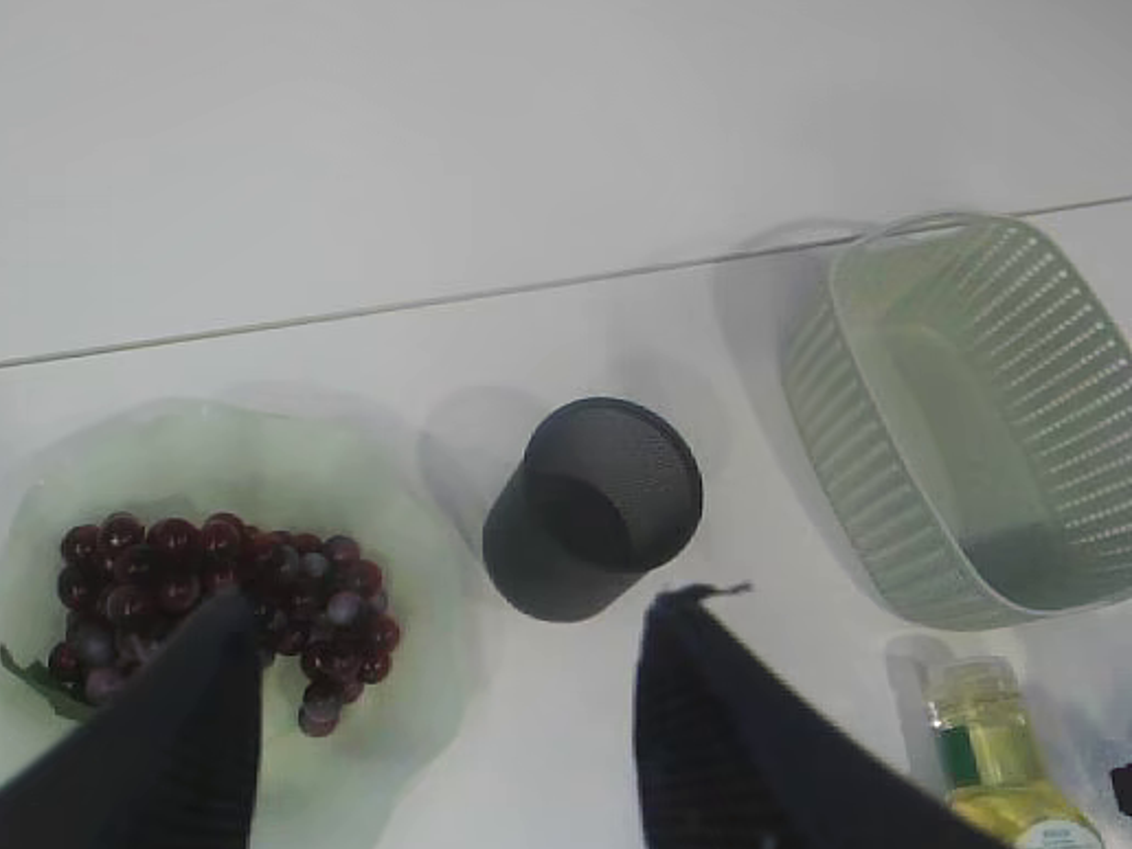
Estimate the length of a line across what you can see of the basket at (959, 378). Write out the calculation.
True size ≈ 21.9 cm
Edge pixels: (957, 216), (957, 628)
Size in the image = 628 - 216 = 412 px
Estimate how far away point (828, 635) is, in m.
0.575
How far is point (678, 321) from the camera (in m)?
0.645
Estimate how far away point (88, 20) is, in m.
0.676
